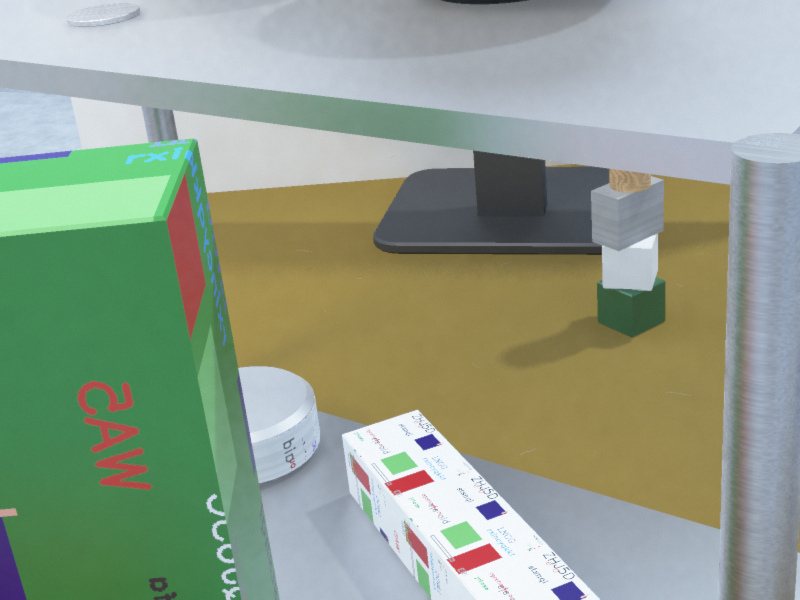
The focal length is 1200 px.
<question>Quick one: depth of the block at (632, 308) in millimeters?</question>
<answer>796 mm</answer>
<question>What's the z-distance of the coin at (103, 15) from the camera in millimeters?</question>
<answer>404 mm</answer>
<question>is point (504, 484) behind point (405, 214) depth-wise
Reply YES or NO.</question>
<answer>NO</answer>
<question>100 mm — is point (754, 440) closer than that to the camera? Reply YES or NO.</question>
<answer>NO</answer>
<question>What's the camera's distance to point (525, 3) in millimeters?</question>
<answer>370 mm</answer>
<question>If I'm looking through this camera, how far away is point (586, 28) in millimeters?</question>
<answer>336 mm</answer>
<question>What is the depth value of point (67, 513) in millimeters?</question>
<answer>280 mm</answer>
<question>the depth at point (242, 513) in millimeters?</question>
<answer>307 mm</answer>
